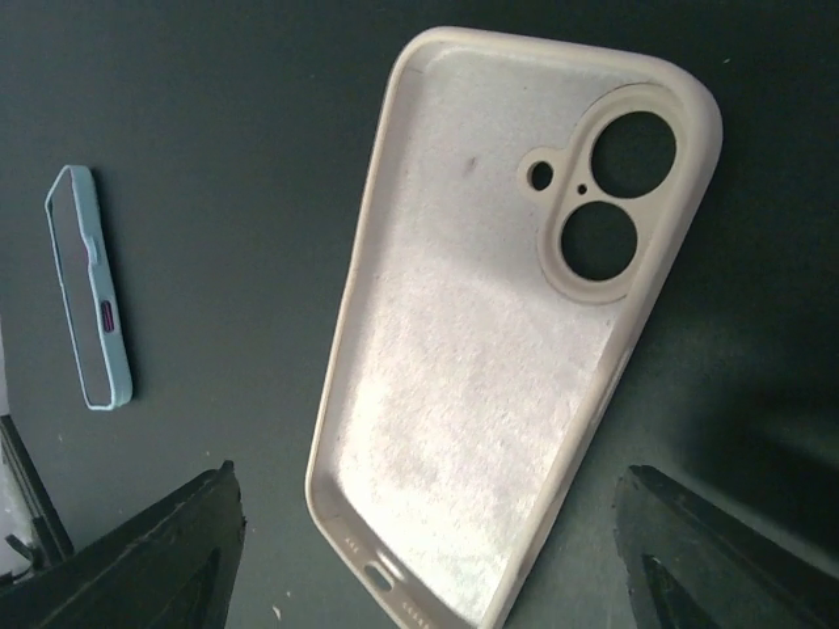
**By how much, and which way, is the cream phone case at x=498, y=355 off to the side of the gripper?**
right 0.7 in

**Project the fingertip-to-cream phone case vector onto the approach axis: how long is it?
A. 1.4 in B. 3.1 in**
A. 1.4 in

